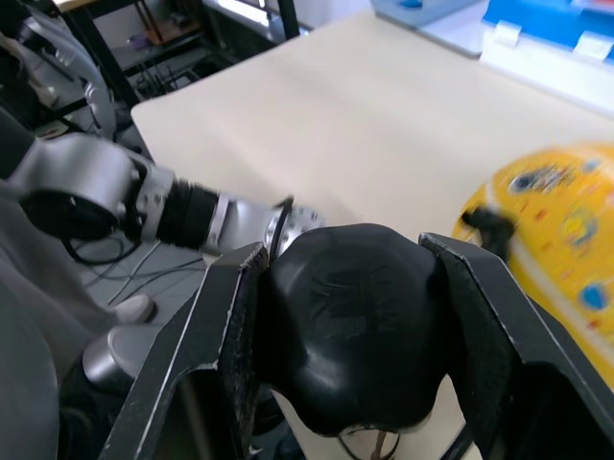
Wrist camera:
Operator: quick q: the spot at x=233, y=342 farther from cam than the spot at x=58, y=141? Answer yes or no.
Robot: No
Operator: Compute the norm of the vector from the spot at x=49, y=143 to the spot at x=91, y=410. [millimeters] Use a full sentence.
Robot: The straight-line distance between the spot at x=49, y=143 and the spot at x=91, y=410 is 259 mm.
Operator: Next: the spot at x=52, y=232 or the spot at x=91, y=410, which is closer to the camera? Use a full sentence.
Robot: Between the spot at x=52, y=232 and the spot at x=91, y=410, the lens is nearest to the spot at x=52, y=232.
Operator: please estimate depth for the spot at x=321, y=296
[millimeters] Use a full sentence.
Robot: The spot at x=321, y=296 is at a depth of 76 mm.
